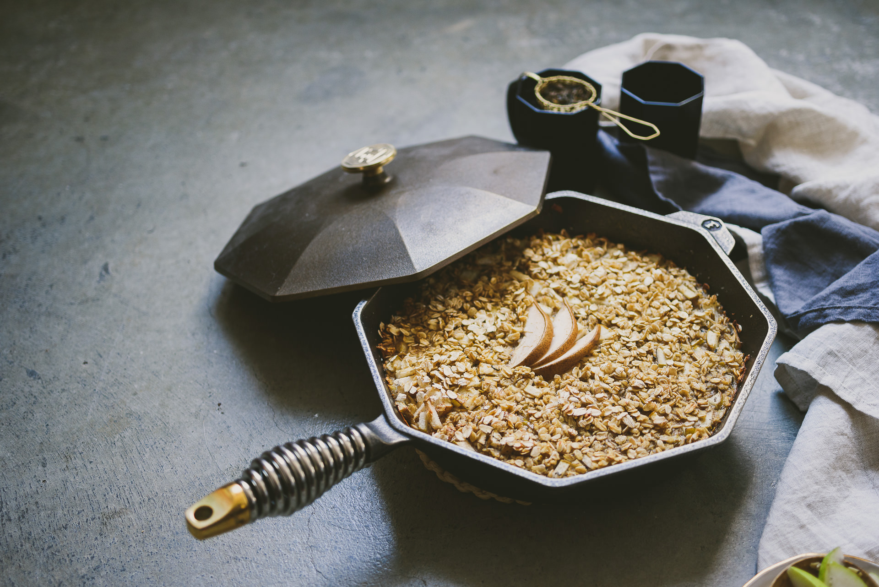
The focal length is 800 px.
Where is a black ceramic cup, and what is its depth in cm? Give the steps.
Position in the image: (556, 132)
Endpoints: (522, 76), (592, 189)
Size in the image = sqrt((592 - 522)^2 + (189 - 76)^2) = 133 px
Actual size: about 11.7 cm
Distance = focal length * actual size / size in the image = 800 * 11.7 / 133 = 70.4 cm
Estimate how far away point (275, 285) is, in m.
0.61
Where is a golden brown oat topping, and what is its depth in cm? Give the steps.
Position in the image: (585, 401)
Endpoints: (380, 348), (744, 361)
Size in the image = sqrt((744 - 380)^2 + (361 - 348)^2) = 364 px
Actual size: about 26.0 cm
Distance = focal length * actual size / size in the image = 800 * 26.0 / 364 = 57.1 cm
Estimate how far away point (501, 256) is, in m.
0.66
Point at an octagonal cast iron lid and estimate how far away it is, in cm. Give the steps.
Position in the image: (385, 220)
Endpoints: (219, 271), (549, 168)
Size in the image = sqrt((549 - 219)^2 + (271 - 168)^2) = 346 px
Actual size: about 26.7 cm
Distance = focal length * actual size / size in the image = 800 * 26.7 / 346 = 61.7 cm
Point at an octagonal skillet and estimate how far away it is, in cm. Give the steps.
Position in the image: (384, 433)
Endpoints: (191, 530), (731, 266)
Size in the image = sqrt((731 - 191)^2 + (530 - 266)^2) = 601 px
Actual size: about 37.5 cm
Distance = focal length * actual size / size in the image = 800 * 37.5 / 601 = 49.9 cm
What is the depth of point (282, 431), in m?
0.61
